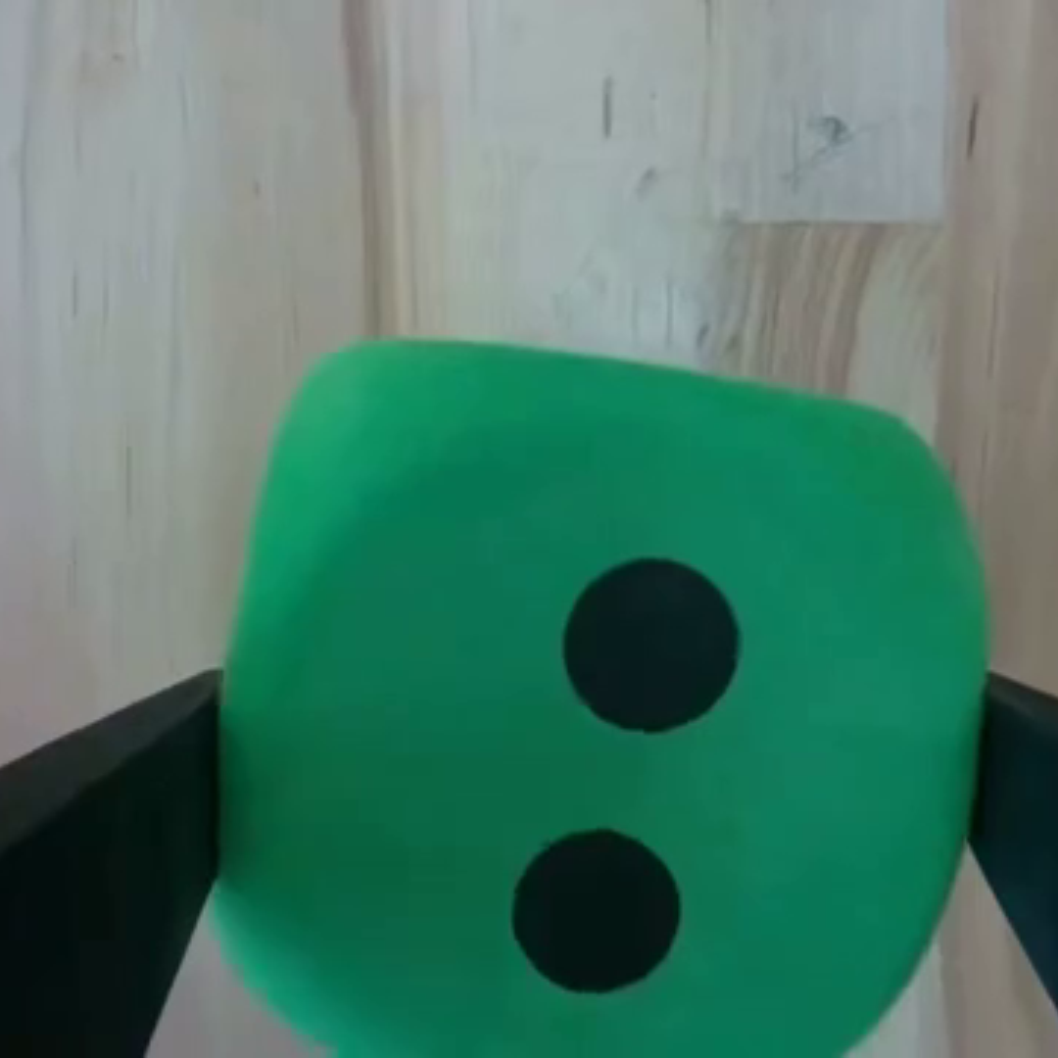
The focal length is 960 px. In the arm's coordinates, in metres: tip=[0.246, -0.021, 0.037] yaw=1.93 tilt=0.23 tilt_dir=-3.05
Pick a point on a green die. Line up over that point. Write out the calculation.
Green die: pixel (603, 686)
Where the gripper would land: (598, 703)
Gap right in the image ~ -0.003 m
Gap up in the image ~ 0.007 m
Image right, in the arm's axes = (cos(yaw), sin(yaw)) = (cos(1.93), sin(1.93)) = (-0.352, 0.936)
Image up, in the arm's axes = (-sin(yaw), cos(yaw)) = (-0.936, -0.352)
Move = gap right * image right + gap up * image up = -0.003 * (-0.352, 0.936) + 0.007 * (-0.936, -0.352) = (-0.005, -0.005) m
New position = tip + move = (0.246, -0.021) + (-0.005, -0.005) = (0.241, -0.026) m
Length of the move = sqrt((-0.005)**2 + (-0.005)**2) = 0.007 m
Lined up before moving (within 0.02 m)? 0.007 < 0.02, so yes
